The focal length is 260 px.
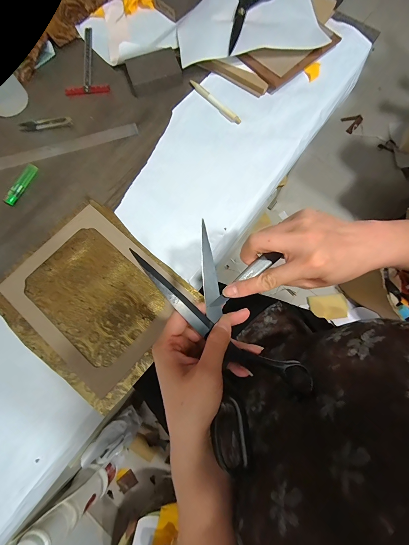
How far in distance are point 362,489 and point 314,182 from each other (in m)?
1.278

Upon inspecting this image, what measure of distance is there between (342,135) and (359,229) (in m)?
1.357

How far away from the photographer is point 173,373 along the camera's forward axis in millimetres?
232

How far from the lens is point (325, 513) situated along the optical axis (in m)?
0.187

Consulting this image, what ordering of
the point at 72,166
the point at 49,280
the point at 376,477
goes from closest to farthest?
the point at 376,477
the point at 49,280
the point at 72,166

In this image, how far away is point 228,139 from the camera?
1.572 ft

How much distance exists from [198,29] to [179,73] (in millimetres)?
111

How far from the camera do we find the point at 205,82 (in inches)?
20.07

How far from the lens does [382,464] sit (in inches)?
7.25

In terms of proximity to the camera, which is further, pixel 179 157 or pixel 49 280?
pixel 179 157

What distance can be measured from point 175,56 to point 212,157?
22.4cm

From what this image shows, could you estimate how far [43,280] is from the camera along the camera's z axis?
418 millimetres

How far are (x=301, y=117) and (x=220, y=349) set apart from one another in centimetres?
49.0

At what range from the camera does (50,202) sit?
456 millimetres

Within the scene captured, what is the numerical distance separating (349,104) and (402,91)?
0.345 m

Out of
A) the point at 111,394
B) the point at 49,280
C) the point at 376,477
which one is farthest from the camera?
the point at 49,280

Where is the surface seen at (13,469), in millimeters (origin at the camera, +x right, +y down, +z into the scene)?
(-263, 270, 352)

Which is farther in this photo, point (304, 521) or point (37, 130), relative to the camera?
point (37, 130)

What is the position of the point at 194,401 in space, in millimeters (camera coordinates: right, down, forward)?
(-9, 110, 218)

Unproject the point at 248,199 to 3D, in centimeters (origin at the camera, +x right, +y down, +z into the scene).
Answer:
(7.8, -13.2, 45.9)

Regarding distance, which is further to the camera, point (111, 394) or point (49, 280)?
point (49, 280)

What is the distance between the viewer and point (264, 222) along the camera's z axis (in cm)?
119.6

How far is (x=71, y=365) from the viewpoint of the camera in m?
0.385
